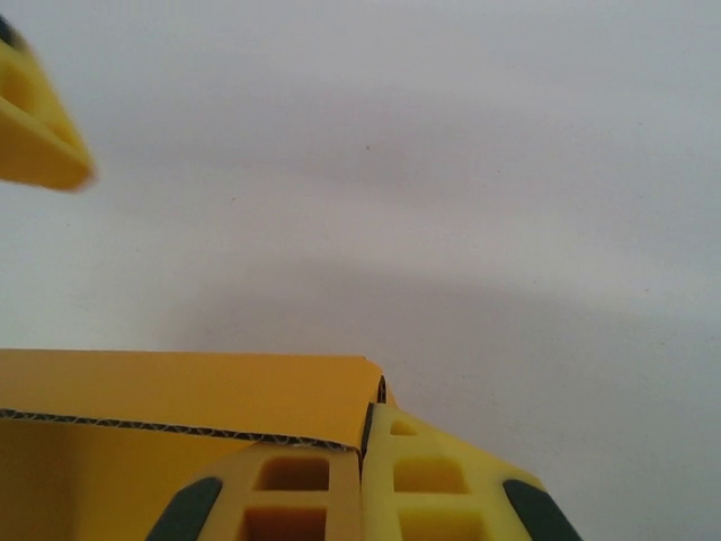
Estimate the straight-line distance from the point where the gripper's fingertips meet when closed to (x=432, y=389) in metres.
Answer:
0.11

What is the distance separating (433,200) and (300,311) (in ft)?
0.31

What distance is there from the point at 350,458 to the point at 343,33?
1.074 feet

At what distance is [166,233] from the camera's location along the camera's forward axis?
0.28 metres

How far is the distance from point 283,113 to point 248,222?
0.09 metres

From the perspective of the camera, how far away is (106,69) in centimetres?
37.0

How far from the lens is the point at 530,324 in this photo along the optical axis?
0.21m

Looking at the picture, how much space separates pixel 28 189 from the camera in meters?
0.32

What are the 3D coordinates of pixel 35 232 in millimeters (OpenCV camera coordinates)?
(-227, -26, 302)

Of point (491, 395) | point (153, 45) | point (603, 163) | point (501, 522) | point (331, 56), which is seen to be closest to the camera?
point (501, 522)

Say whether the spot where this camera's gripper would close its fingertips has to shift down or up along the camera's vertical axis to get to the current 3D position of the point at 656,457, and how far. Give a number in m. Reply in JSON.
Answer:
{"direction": "down", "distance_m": 0.039}

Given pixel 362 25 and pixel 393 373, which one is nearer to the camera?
pixel 393 373

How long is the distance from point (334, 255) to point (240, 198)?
0.255ft

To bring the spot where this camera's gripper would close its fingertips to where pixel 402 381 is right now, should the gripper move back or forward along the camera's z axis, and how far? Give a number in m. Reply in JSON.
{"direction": "forward", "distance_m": 0.113}

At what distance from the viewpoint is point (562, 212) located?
22.7 cm

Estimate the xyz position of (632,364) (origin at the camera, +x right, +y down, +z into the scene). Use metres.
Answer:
(0.117, 0.041, 0.189)

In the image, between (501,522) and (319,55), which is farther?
(319,55)

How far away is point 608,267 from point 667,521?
0.347 ft

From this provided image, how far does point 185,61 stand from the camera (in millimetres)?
351

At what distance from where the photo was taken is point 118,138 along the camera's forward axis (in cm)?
32.7

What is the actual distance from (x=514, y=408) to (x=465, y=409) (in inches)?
0.82

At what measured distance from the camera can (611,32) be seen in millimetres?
272

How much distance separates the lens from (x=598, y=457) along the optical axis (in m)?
0.18

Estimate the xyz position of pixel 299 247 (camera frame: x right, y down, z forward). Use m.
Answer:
(-0.036, -0.013, 0.251)

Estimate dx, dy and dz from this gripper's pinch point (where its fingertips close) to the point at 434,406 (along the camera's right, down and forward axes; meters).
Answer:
(0.031, 0.026, 0.105)

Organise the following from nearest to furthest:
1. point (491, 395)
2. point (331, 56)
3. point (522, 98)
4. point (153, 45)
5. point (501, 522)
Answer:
point (501, 522) → point (491, 395) → point (522, 98) → point (331, 56) → point (153, 45)

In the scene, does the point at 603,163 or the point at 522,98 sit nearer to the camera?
the point at 603,163
